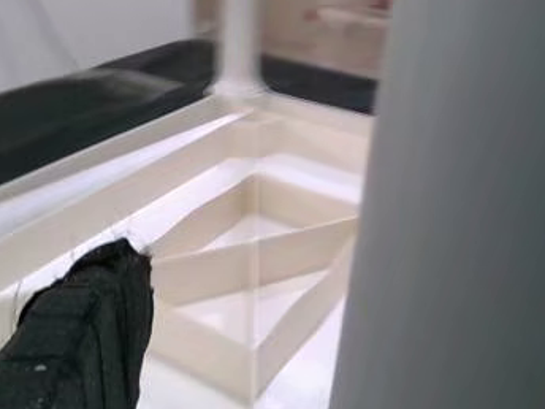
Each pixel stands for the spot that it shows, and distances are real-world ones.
how far apart pixel column 439, row 167 and pixel column 64, row 398

0.048 m

how far apart pixel column 477, row 187 and pixel column 118, row 382

0.053 m

how far apart pixel column 468, row 170 and pixel column 510, row 270

0.011 m

Depth of pixel column 439, row 167 from the viewer?

0.071 m

Please tell me whether pixel column 118, row 382 or pixel column 510, row 270 is farther from the camera.

pixel column 118, row 382

What's the depth of pixel column 477, row 187 in this frame?

0.066 m

Is pixel column 468, row 170 less than 0.1 m out from the lens? Answer yes or no.

yes

What depth would a depth sensor at the camera report for pixel column 64, row 398?

0.069 m

